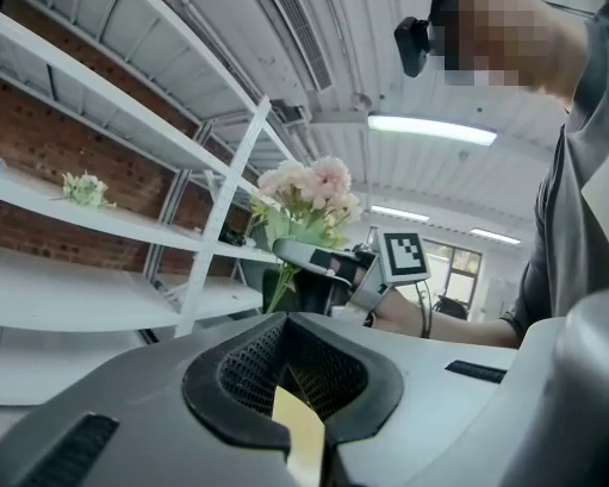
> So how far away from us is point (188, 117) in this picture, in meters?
0.985 m
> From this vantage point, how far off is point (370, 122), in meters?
1.451 m
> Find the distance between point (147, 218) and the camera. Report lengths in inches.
35.4 in
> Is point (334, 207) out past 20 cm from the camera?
yes
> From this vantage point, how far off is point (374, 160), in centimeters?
267.3 cm
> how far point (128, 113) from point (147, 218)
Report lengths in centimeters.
74.9 cm
